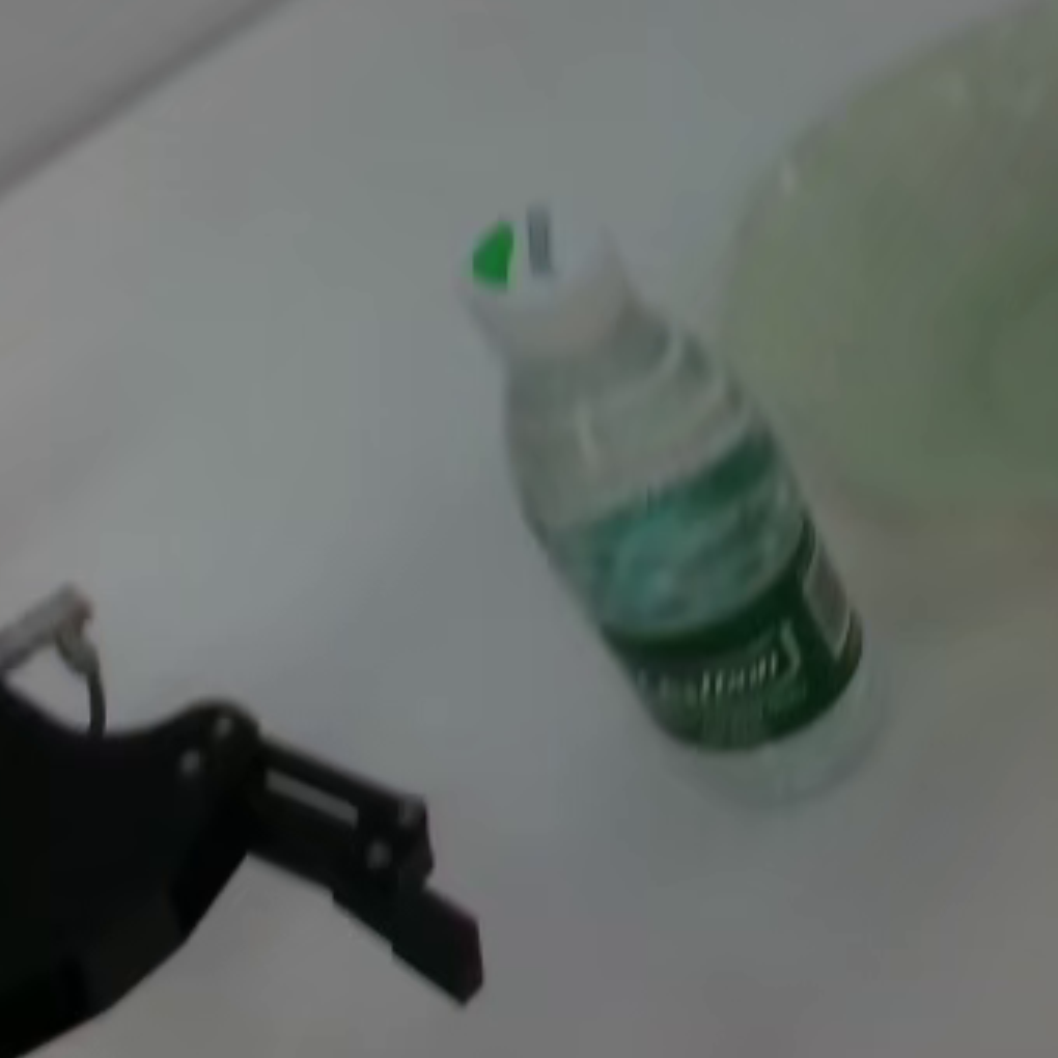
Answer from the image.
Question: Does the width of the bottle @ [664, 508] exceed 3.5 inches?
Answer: No.

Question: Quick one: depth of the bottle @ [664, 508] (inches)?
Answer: About 15.7 inches.

